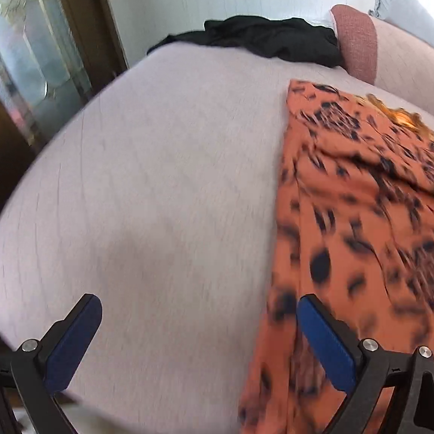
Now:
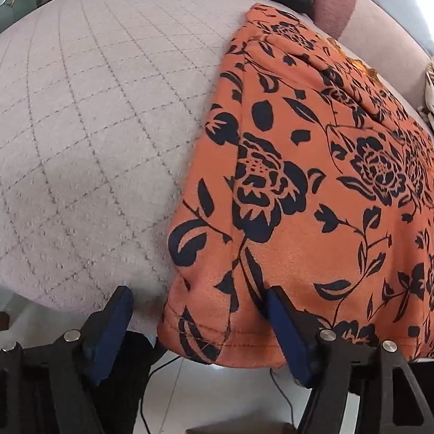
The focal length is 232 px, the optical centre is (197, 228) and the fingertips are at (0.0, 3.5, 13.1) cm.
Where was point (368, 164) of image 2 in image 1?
[423, 273]
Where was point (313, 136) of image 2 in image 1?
[369, 279]
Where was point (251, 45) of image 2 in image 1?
[302, 162]
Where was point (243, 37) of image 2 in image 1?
[292, 151]
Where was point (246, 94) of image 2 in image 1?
[304, 246]
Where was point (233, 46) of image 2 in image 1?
[285, 171]
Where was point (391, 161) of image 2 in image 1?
out of view
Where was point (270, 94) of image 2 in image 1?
[327, 238]
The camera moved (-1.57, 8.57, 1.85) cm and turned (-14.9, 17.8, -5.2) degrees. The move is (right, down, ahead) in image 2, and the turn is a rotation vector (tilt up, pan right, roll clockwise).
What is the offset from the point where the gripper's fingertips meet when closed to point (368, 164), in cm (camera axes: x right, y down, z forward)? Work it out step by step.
Match in image 1: (423, 273)
Lens distortion: too large to triangulate
Depth ≈ 16.7 cm
Right of the camera ≈ 15.9 cm
Down from the camera ≈ -6.0 cm
From the fingertips = (right, down, depth) - fingertips = (15.9, -6.0, 16.7) - (0.0, 3.5, 13.1) = (15.9, -9.5, 3.6) cm
Between the fingers? no
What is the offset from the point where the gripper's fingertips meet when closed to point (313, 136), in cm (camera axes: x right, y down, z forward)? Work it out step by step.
Match in image 1: (369, 279)
Lens distortion: too large to triangulate
Depth ≈ 15.6 cm
Right of the camera ≈ 9.1 cm
Down from the camera ≈ -7.3 cm
From the fingertips = (right, down, depth) - fingertips = (9.1, -7.3, 15.6) - (0.0, 3.5, 13.1) = (9.1, -10.8, 2.5) cm
Between the fingers? no
